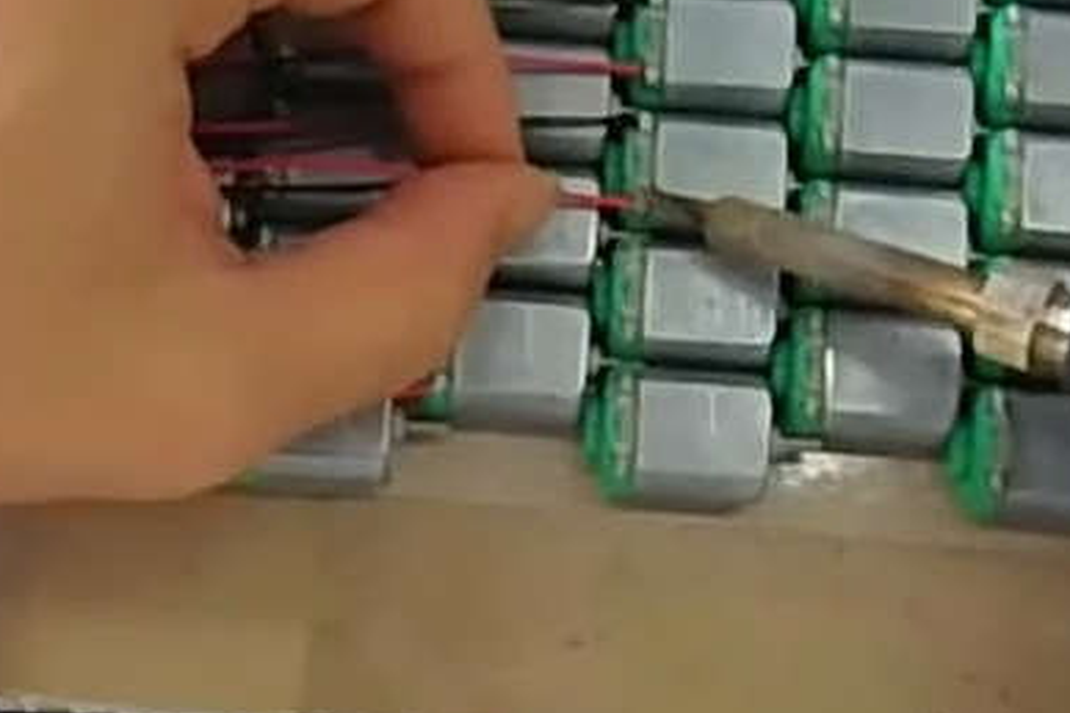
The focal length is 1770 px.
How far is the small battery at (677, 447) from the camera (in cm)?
26.5
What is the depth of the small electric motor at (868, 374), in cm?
26.6
